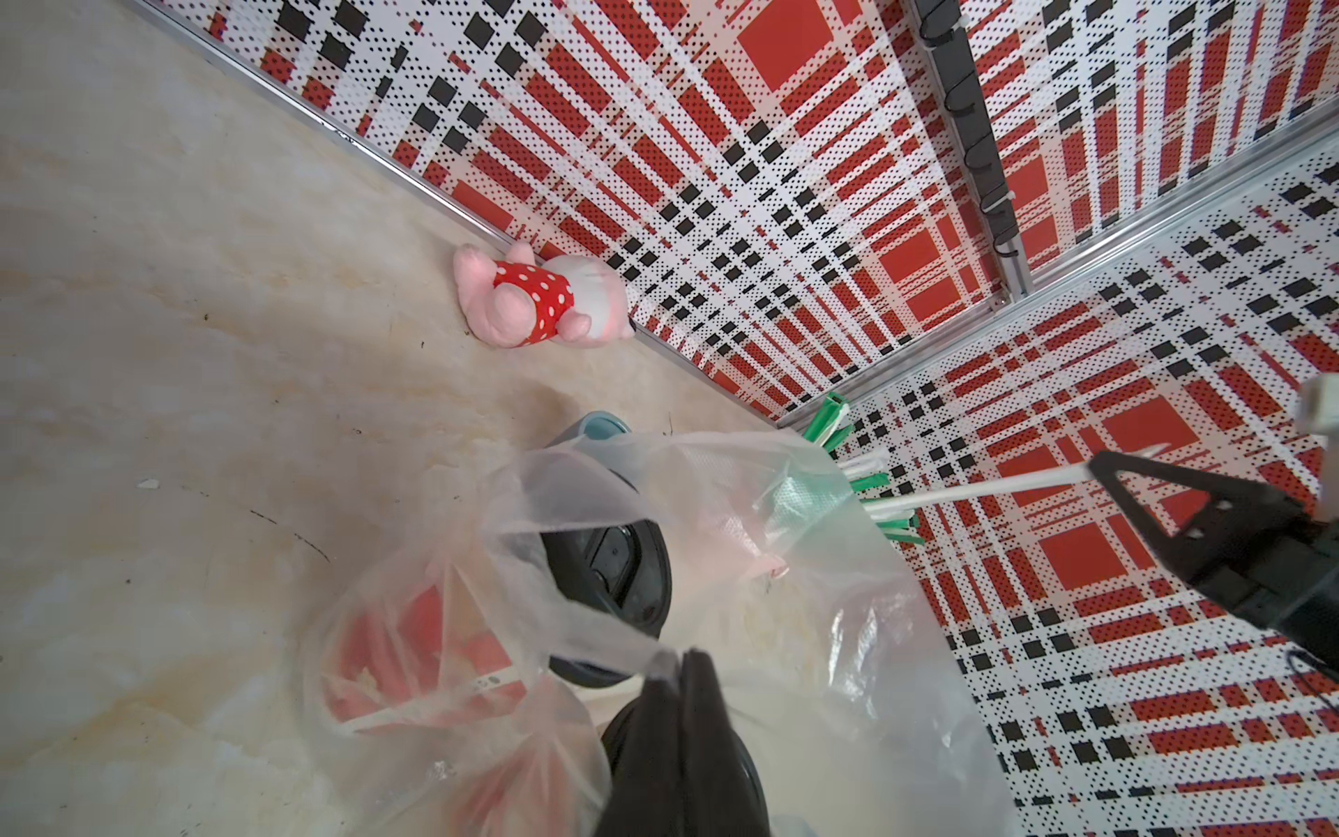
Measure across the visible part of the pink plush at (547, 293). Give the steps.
Real span: about 16.3 cm
Endpoints: (458, 295), (626, 293)
Apparent span = sqrt((626 - 458)^2 + (295 - 293)^2) = 168 px
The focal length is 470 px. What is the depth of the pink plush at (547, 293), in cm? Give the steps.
Depth = focal length * real span / apparent span = 470 * 16.3 / 168 = 45.6 cm
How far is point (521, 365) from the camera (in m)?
0.46
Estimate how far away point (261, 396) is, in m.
0.28
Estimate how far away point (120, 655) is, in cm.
20.0
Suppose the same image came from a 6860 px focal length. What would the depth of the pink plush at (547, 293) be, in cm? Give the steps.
Depth = focal length * real span / apparent span = 6860 * 16.3 / 168 = 665.6 cm
